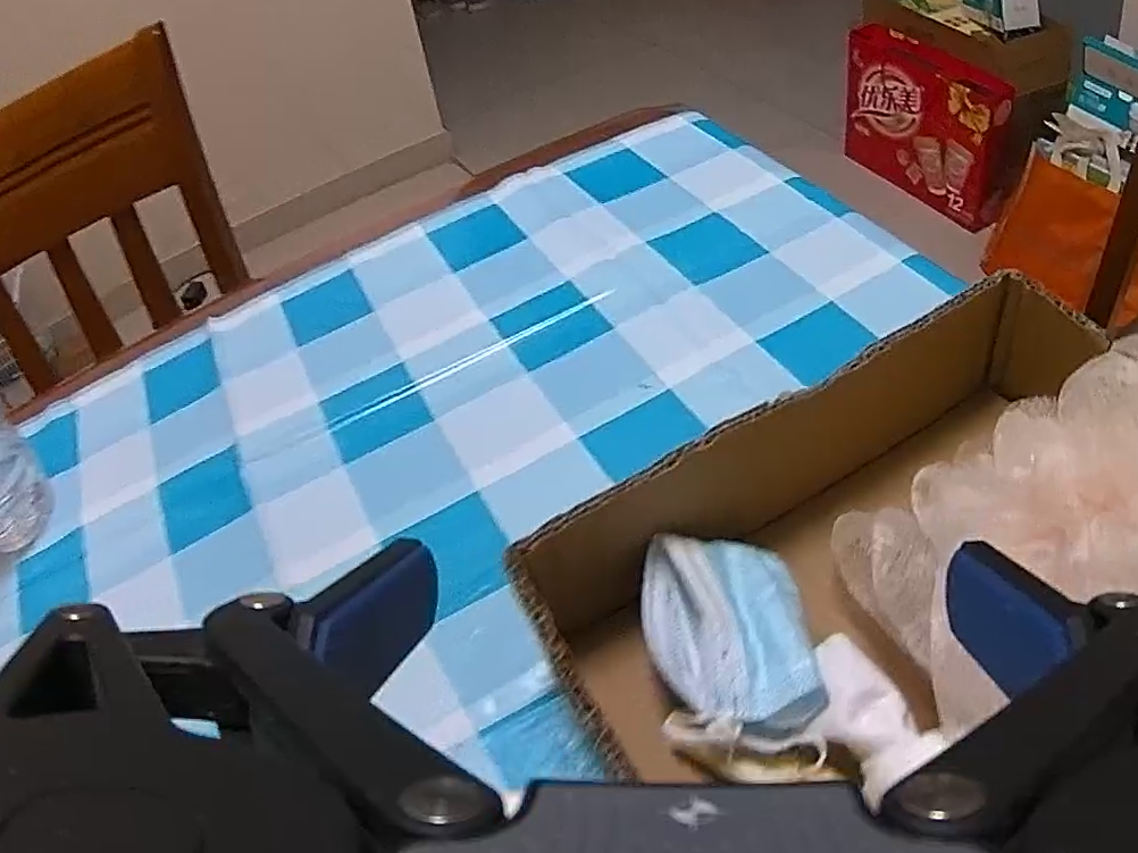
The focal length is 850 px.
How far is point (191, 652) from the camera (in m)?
0.084
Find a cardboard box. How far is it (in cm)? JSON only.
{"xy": [780, 470], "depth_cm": 33.9}
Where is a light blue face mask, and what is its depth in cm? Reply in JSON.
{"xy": [717, 604], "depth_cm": 28.8}
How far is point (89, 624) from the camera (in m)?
0.079
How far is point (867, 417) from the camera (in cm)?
35.6
